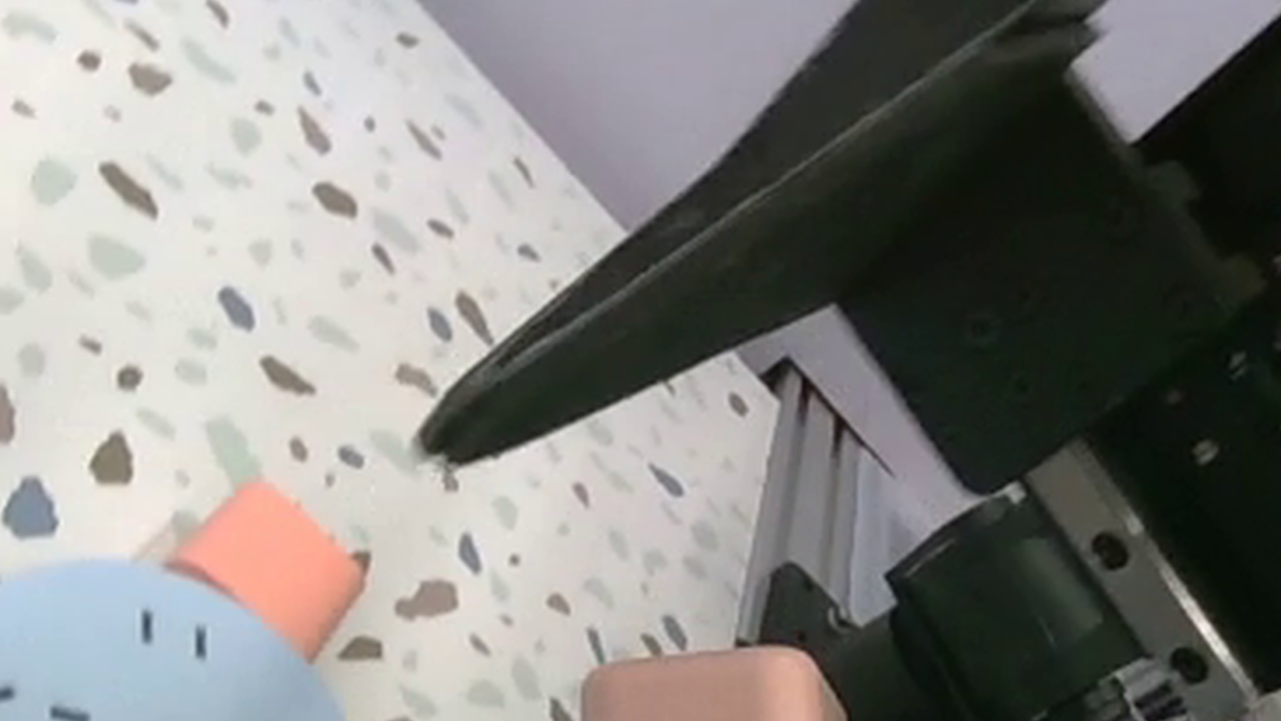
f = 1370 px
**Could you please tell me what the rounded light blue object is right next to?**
It is right next to a salmon-coloured block.

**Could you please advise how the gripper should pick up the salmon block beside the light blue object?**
Grip opposite sides gently, avoiding the blue object.

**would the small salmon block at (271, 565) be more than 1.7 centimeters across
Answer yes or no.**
yes

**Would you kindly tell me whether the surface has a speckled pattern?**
Yes, the surface is covered in multicoloured speckles.

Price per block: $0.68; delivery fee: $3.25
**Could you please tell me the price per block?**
The price per block is $0.68.

